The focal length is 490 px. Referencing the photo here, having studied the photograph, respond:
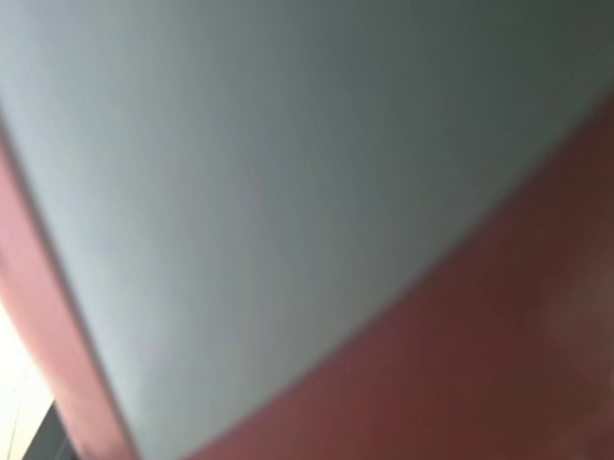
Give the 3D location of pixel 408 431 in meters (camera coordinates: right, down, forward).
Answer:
(0.010, 0.019, 0.046)

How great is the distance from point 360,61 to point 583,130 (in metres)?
0.02

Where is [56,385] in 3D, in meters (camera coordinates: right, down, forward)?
(-0.028, 0.018, 0.054)

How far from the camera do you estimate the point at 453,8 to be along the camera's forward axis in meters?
0.04

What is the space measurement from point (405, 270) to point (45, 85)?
0.04m

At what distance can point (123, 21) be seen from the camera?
1.55 inches

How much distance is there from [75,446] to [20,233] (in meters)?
0.03

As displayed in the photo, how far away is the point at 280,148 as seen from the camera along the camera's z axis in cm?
4.0

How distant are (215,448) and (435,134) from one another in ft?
0.12

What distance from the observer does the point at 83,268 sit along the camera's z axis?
4.7cm

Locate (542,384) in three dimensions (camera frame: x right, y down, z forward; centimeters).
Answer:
(2.2, 1.4, 4.5)

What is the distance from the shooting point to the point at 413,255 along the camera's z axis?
4.1 cm

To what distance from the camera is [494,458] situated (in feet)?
0.16

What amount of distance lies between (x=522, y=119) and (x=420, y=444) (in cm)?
3.1

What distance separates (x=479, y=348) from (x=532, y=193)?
14mm

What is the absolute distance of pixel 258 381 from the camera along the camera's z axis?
0.05 m

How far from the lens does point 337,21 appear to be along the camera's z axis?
37mm

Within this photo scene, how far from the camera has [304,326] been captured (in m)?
0.04
